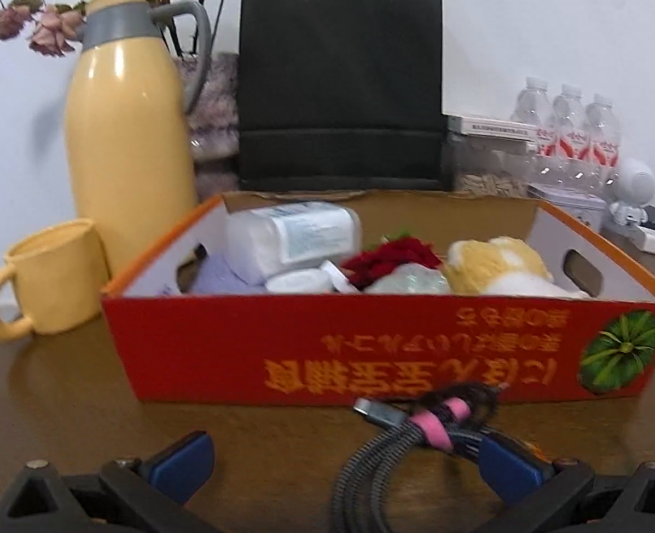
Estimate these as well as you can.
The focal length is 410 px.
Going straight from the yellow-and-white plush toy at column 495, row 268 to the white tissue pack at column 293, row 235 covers 13.3 centimeters.
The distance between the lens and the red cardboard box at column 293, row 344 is 19.1 centimeters.
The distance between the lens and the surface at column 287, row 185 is 51.9 centimeters.
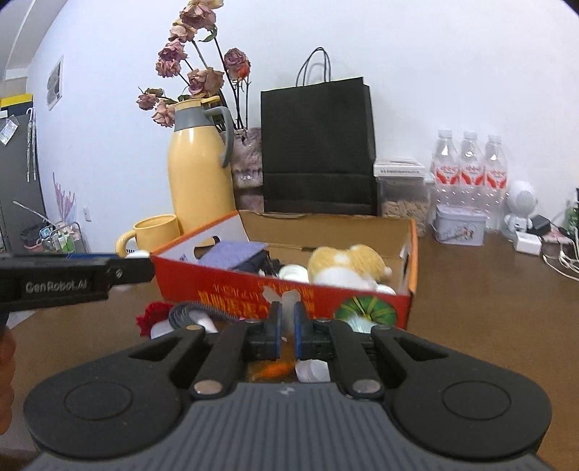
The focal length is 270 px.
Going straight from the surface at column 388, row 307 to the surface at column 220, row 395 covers 19.5 centimeters.
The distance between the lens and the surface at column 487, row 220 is 49.6 centimeters.
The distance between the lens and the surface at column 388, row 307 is 21.8 centimeters.
